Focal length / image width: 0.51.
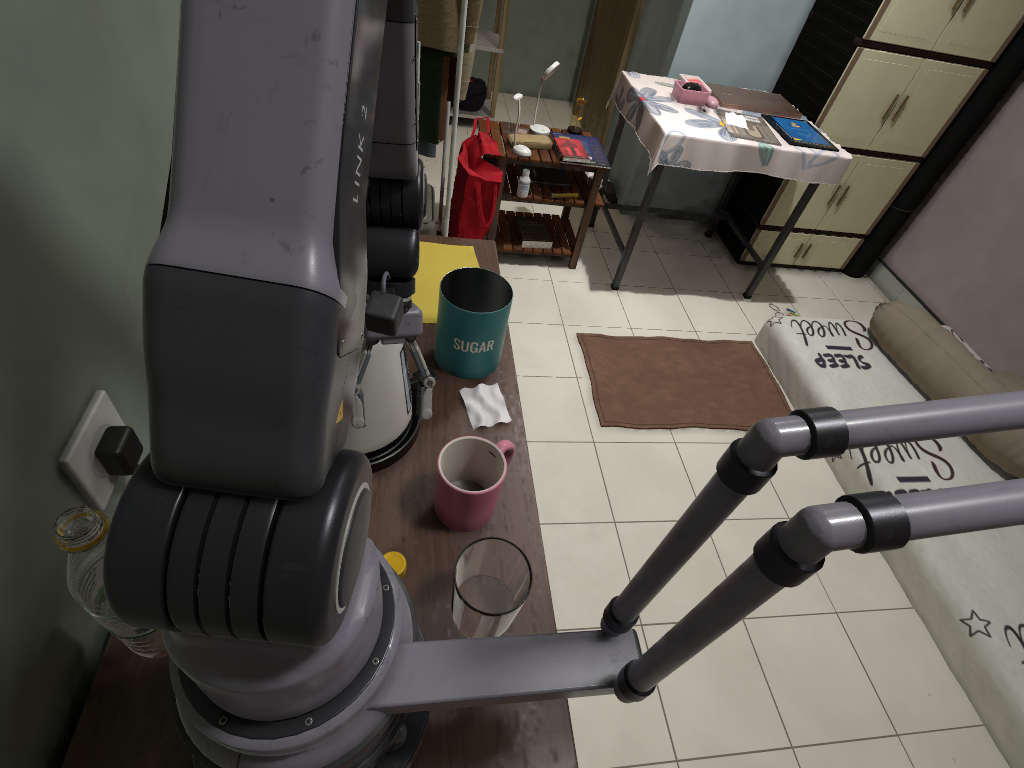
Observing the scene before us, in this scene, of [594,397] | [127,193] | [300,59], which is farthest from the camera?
[594,397]

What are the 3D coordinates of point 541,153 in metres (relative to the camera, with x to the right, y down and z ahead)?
(0.118, -0.920, 2.140)

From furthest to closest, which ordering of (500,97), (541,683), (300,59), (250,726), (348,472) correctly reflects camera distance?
(500,97), (541,683), (250,726), (348,472), (300,59)

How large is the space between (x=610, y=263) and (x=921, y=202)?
5.146ft

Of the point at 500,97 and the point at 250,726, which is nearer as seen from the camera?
the point at 250,726

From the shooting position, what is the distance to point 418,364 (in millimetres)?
511

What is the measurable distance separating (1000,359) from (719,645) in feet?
6.26

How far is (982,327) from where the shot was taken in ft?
7.68

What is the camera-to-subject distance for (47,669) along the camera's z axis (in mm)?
451

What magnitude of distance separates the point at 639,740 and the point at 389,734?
1.05 meters

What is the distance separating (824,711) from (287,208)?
1698 millimetres

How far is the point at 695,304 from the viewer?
8.134ft

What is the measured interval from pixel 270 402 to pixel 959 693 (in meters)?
1.97

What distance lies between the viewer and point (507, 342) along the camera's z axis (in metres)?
0.90

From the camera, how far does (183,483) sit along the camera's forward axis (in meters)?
0.22

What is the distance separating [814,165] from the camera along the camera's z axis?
2.04 meters

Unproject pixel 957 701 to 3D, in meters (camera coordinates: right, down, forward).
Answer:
(1.183, 0.843, 1.423)

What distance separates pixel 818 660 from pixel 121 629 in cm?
160.7

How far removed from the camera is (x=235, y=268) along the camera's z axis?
197 millimetres

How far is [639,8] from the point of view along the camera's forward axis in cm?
279.9

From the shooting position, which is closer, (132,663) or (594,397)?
(132,663)

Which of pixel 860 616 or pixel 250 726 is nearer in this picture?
pixel 250 726

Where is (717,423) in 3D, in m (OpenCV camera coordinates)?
(0.754, 0.145, 1.966)
